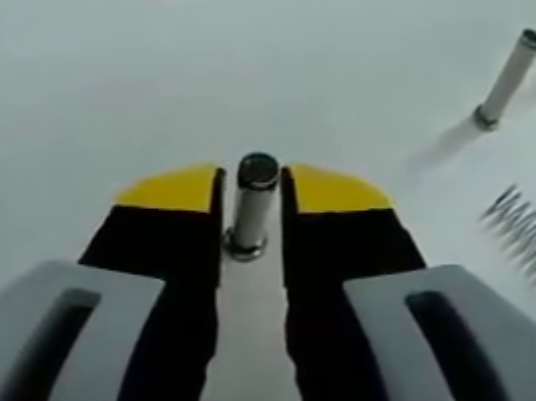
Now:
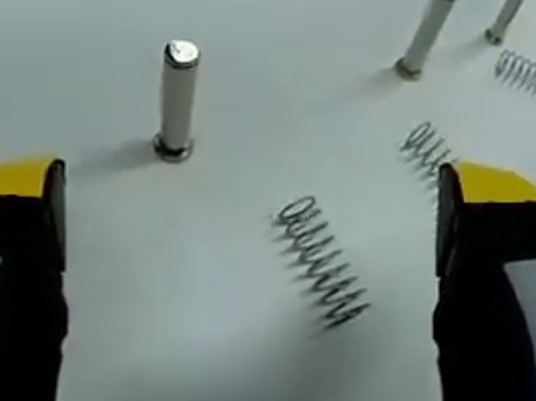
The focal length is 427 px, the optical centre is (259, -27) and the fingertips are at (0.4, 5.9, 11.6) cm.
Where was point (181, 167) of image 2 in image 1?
[254, 263]
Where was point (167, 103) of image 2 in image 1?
[241, 212]
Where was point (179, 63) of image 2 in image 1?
[251, 181]
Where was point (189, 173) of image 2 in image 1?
[265, 269]
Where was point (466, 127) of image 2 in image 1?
out of view
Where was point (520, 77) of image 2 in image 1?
out of view
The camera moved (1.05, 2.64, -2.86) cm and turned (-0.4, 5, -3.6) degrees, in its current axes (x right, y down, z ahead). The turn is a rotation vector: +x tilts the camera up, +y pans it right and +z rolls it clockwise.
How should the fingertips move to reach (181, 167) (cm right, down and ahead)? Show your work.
Match in image 1: (254, 263)
Lens distortion: too large to triangulate
Depth ≈ 15.9 cm
Right of the camera ≈ -3.2 cm
Down from the camera ≈ 7.9 cm
Offset = (right, down, depth) - fingertips = (-3.2, 7.9, 15.9) - (0.4, 5.9, 11.6) = (-3.6, 2.0, 4.3) cm
Between the fingers? no
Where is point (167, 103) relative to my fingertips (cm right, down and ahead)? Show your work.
Match in image 1: (241, 212)
Lens distortion: too large to triangulate
Depth ≈ 14.5 cm
Right of the camera ≈ -3.3 cm
Down from the camera ≈ 4.6 cm
Offset = (right, down, depth) - fingertips = (-3.3, 4.6, 14.5) - (0.4, 5.9, 11.6) = (-3.7, -1.3, 2.9) cm
Between the fingers? no
